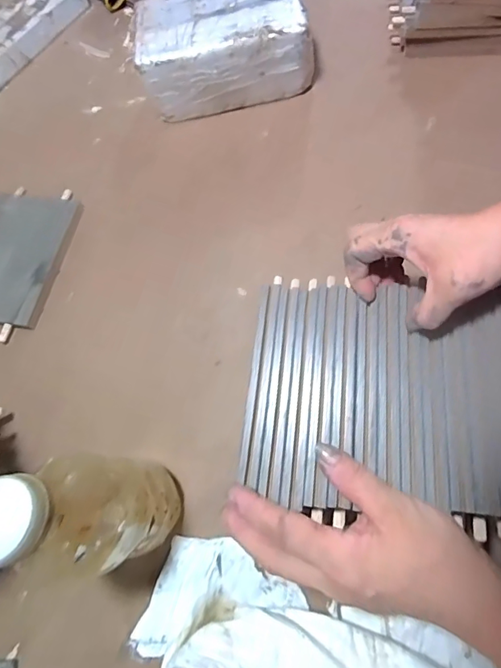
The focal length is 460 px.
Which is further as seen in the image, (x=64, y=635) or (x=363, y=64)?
(x=363, y=64)

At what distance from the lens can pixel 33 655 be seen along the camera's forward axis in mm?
458

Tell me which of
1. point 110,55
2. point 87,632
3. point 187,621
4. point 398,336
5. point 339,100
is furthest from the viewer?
point 110,55

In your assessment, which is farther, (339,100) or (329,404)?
(339,100)

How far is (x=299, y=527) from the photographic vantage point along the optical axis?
0.996 feet

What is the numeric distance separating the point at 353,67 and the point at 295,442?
492 millimetres

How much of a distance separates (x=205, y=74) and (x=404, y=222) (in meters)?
0.345

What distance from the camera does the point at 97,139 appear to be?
0.589m

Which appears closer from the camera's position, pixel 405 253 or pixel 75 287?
pixel 405 253

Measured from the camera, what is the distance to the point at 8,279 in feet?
1.749

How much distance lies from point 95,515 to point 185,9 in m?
0.526

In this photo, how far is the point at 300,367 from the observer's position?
357mm

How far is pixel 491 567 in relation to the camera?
282 millimetres

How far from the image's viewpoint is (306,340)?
36.2cm

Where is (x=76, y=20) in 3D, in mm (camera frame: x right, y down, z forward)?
(-272, -498, 658)

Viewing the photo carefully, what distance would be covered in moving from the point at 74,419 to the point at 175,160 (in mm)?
313

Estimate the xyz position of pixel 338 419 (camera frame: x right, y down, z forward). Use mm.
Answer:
(65, 53, 334)

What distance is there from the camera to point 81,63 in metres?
0.642

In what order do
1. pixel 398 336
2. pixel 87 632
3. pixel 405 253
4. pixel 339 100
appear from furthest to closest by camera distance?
pixel 339 100
pixel 87 632
pixel 398 336
pixel 405 253

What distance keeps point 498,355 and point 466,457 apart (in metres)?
0.074

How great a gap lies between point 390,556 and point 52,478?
0.201m

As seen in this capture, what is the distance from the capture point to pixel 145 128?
0.579 metres

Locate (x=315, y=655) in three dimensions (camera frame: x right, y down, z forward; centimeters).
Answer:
(4.8, 20.1, 35.0)
